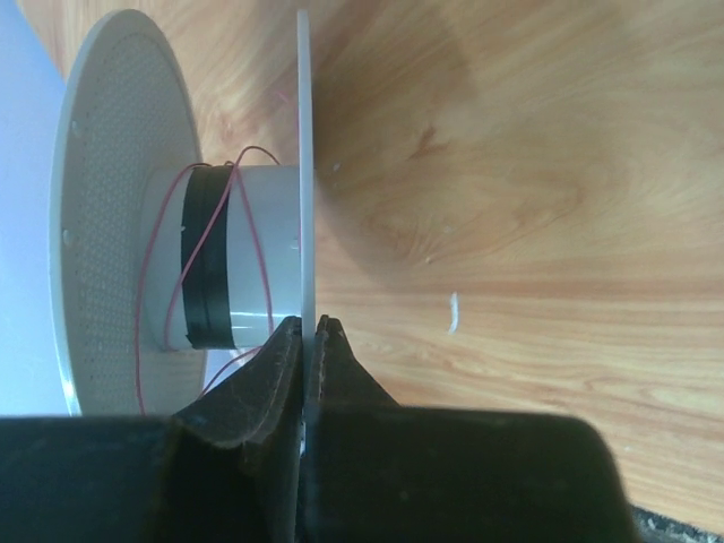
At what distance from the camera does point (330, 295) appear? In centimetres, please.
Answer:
38.0 centimetres
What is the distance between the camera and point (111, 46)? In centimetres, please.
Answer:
16.0 centimetres
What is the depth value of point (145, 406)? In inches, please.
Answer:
7.3 inches
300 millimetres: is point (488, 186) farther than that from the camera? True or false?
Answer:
false
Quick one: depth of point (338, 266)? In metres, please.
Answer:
0.343 metres
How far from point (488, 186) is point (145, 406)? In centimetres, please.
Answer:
16.6 centimetres
